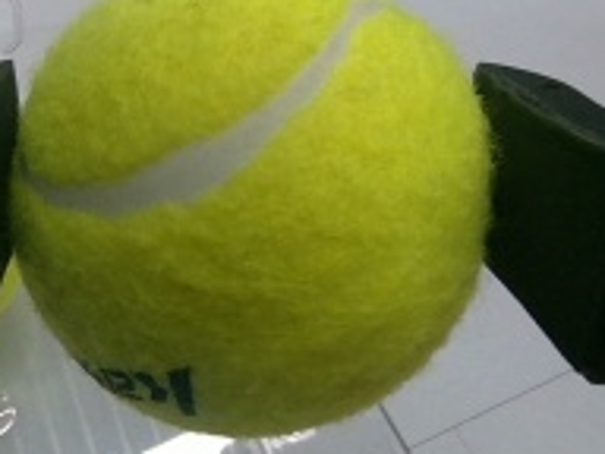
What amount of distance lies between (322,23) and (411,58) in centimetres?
1.1

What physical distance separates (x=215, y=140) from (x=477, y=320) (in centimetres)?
23.0

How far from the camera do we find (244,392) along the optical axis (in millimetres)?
73

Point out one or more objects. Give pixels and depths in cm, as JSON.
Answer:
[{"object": "ball", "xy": [247, 184], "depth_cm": 6.4}]

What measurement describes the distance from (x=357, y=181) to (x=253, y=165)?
1.0 cm

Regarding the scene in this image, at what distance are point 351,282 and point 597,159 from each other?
0.04 metres

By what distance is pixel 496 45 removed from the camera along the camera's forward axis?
394mm

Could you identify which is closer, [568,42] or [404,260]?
[404,260]

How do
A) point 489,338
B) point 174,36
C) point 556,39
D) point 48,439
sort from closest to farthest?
point 174,36
point 48,439
point 489,338
point 556,39

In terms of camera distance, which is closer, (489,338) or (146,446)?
(146,446)

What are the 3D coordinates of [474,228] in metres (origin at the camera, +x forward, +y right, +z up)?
(0.082, 0.019, 0.000)

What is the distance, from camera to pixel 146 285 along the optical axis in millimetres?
67

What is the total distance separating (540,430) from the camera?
257 mm

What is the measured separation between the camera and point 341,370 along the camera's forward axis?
75 millimetres

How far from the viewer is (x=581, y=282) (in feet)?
0.29

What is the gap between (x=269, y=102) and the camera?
6.5cm

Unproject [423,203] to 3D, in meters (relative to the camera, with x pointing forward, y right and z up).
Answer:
(0.072, 0.012, 0.003)

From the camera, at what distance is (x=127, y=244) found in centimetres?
6.6
